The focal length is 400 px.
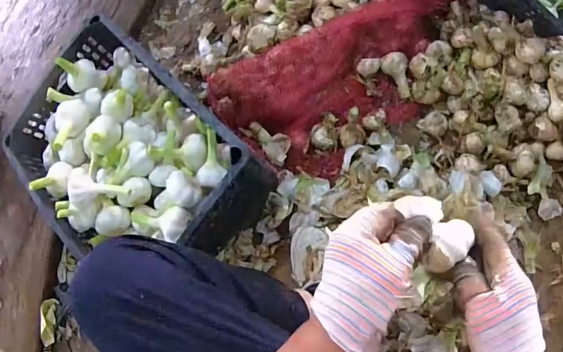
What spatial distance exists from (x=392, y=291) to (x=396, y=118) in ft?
1.685

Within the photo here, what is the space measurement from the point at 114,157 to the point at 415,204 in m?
0.472

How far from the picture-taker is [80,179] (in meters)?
0.556

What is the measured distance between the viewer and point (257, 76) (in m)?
0.770

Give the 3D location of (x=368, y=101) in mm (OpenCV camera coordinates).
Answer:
(160, -146, 748)

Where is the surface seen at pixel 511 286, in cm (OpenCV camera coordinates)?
(18.4, 8.6, 27.5)

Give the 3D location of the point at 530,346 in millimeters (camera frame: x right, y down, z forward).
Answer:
(201, 137, 258)

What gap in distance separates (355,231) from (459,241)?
3.83 inches

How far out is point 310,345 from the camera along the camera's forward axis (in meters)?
0.292

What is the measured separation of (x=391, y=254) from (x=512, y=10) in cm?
64.5

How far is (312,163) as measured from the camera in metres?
0.743

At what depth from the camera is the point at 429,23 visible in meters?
0.748

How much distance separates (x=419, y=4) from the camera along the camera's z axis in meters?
0.696

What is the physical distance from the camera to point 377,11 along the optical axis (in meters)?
0.694

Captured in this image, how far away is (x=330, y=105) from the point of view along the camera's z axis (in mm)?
732

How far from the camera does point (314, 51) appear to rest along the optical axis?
2.389 ft
